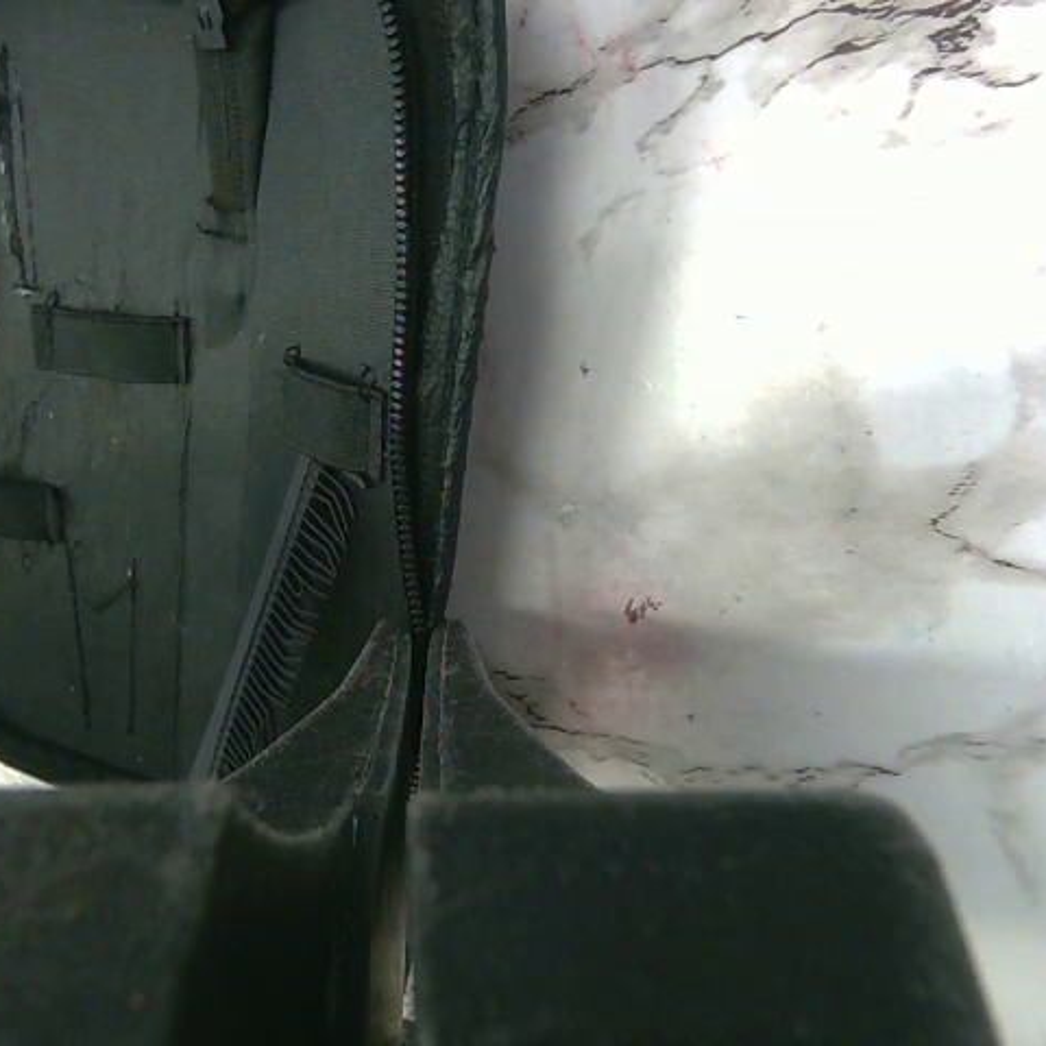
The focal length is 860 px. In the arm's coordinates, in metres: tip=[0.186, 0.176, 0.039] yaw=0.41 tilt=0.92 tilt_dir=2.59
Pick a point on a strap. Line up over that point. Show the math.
Strap: pixel (18, 511)
Where the gripper would land: (515, 608)
Gap right in the picture ≈ -0.139 m
Gap up in the picture ≈ 0.012 m
Picture right, in the arm's axes = (cos(yaw), sin(yaw)) = (cos(0.41), sin(0.41)) = (0.917, 0.399)
Picture up, in the arm's axes = (-sin(yaw), cos(yaw)) = (-0.399, 0.917)
Move = gap right × picture right + gap up × picture up = -0.139 × (0.917, 0.399) + 0.012 × (-0.399, 0.917) = (-0.132, -0.044) m
New position = tip + move = (0.186, 0.176) + (-0.132, -0.044) = (0.054, 0.132) m
Distance to move = √((-0.132)² + (-0.044)²) = 0.139 m
Lined up to begin with (within 0.02 m)? 0.139 ≥ 0.02, so no
